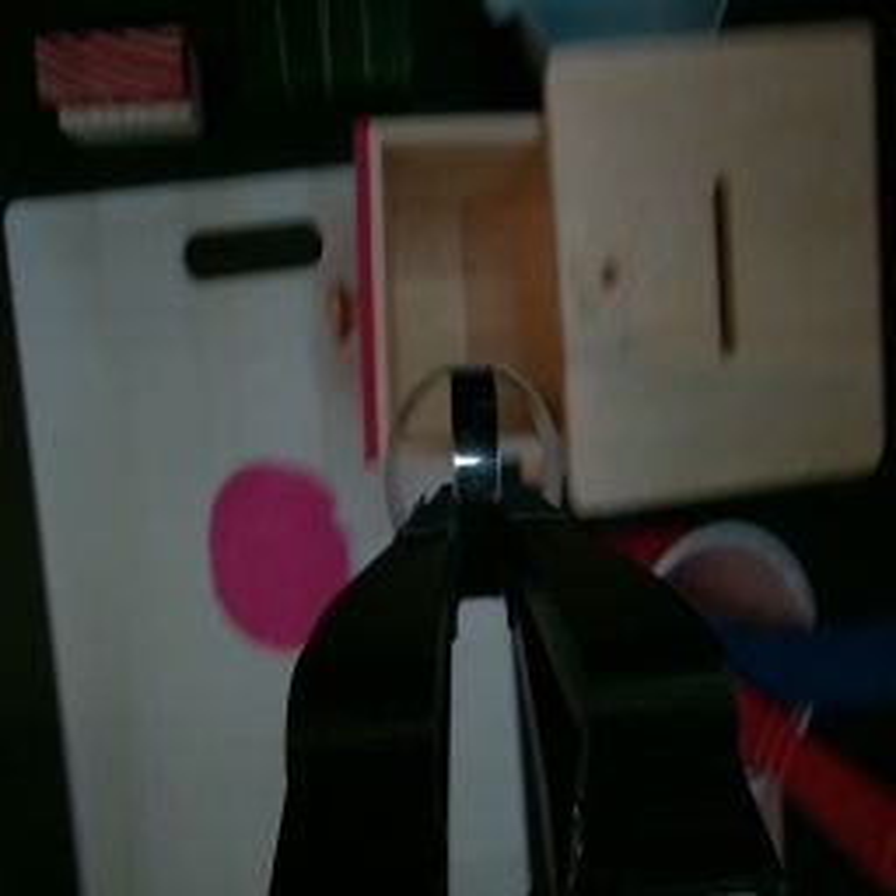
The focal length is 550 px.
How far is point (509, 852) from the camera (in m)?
0.353
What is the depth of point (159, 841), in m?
0.331
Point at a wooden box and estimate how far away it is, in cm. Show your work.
Pixel: (680, 253)
Edge pixels: (360, 282), (878, 263)
Apparent span = sqrt((878 - 360)^2 + (282 - 263)^2) = 518 px
Actual span ≈ 24.5 cm
Depth = focal length * actual span / apparent span = 550 * 24.5 / 518 = 26.0 cm
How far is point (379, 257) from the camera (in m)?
0.262
